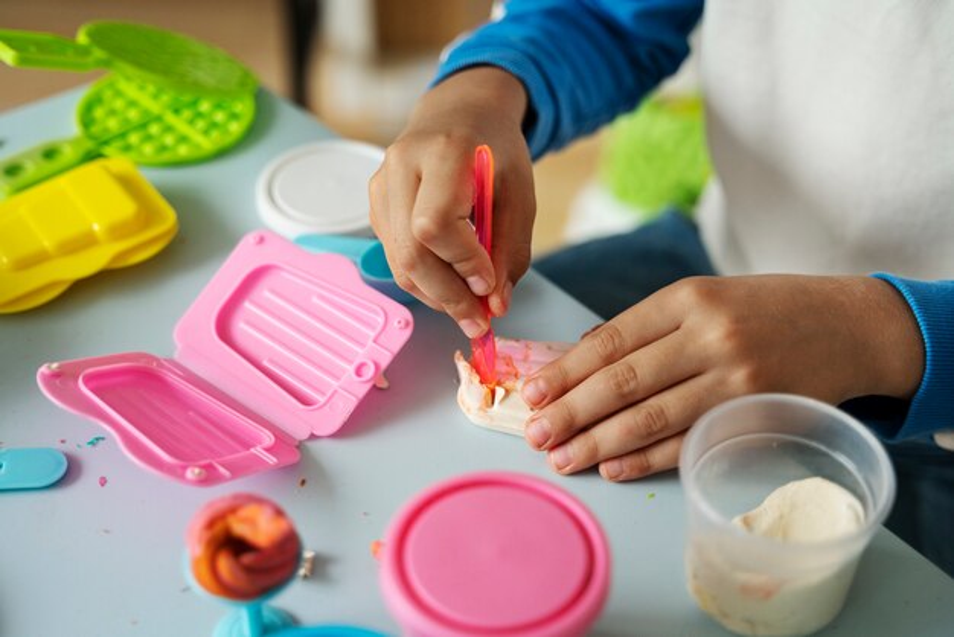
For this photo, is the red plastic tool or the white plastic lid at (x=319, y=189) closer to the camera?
The red plastic tool
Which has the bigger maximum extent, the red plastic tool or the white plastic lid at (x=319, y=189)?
The red plastic tool
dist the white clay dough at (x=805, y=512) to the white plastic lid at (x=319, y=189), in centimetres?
26.2 cm
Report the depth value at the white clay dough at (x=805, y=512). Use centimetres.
50.6 cm
